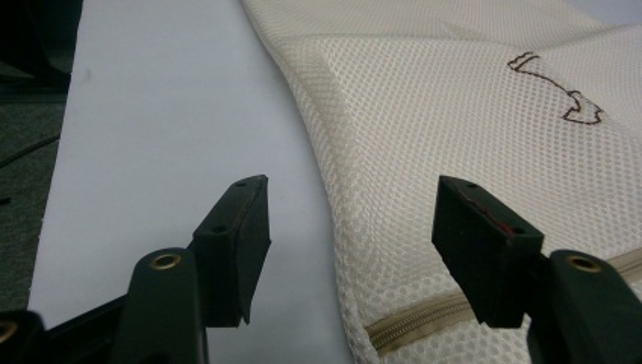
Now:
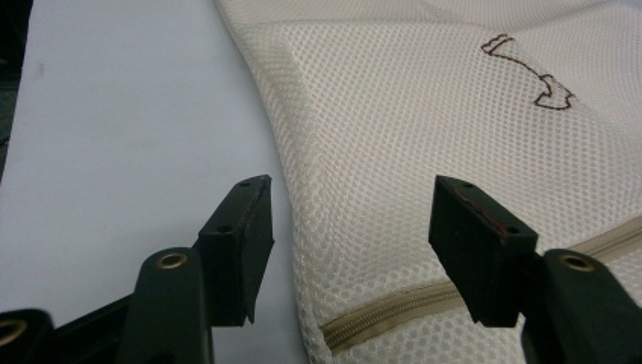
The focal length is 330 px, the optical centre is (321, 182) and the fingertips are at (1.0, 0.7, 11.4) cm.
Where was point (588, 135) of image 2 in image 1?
[620, 149]
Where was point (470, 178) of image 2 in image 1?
[503, 188]
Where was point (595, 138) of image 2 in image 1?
[628, 152]
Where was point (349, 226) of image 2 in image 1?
[389, 229]
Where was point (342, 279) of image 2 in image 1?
[387, 280]
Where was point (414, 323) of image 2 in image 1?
[461, 326]
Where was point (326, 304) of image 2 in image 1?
[371, 304]
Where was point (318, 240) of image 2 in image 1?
[362, 241]
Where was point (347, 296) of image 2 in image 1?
[392, 297]
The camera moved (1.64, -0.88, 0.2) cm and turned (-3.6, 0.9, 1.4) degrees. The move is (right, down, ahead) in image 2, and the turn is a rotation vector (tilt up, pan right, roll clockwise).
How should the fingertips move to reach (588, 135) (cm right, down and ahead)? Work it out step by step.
Match in image 1: (620, 149)
Lens distortion: small
Without the rotation = (620, 149) rotated by (3.6, -0.9, -1.4) degrees = (612, 121)
Shift in x = 612 − 588 = 24 px
Pixels from centre = 612 − 321 = 291 px
Depth = (focal length × move right − pixels from centre × move ahead) ÷ shift = (330 × 1.64 − 291 × 0.2) ÷ 24 = (541.2 − 58.2) ÷ 24 = 483 ÷ 24 = 20.1 cm
Right of the camera ≈ 16.5 cm
Down from the camera ≈ -2.9 cm
From the fingertips = (right, down, depth) − fingertips = (16.5, -2.9, 20.1) − (1.0, 0.7, 11.4) = (15.5, -3.6, 8.7) cm
Between the fingers? no
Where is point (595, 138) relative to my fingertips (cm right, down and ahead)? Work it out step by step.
Match in image 1: (628, 152)
Lens distortion: small
Without the rotation = (628, 152) rotated by (3.6, -0.9, -1.4) degrees = (620, 124)
Shift in x = 620 − 595 = 25 px
Pixels from centre = 620 − 321 = 299 px
Depth = (focal length × move right − pixels from centre × move ahead) ÷ shift = (330 × 1.64 − 299 × 0.2) ÷ 25 = (541.2 − 59.8) ÷ 25 = 481.4 ÷ 25 = 19.3 cm
Right of the camera ≈ 16.3 cm
Down from the camera ≈ -2.6 cm
From the fingertips = (right, down, depth) − fingertips = (16.3, -2.6, 19.3) − (1.0, 0.7, 11.4) = (15.3, -3.3, 7.9) cm
Between the fingers? no
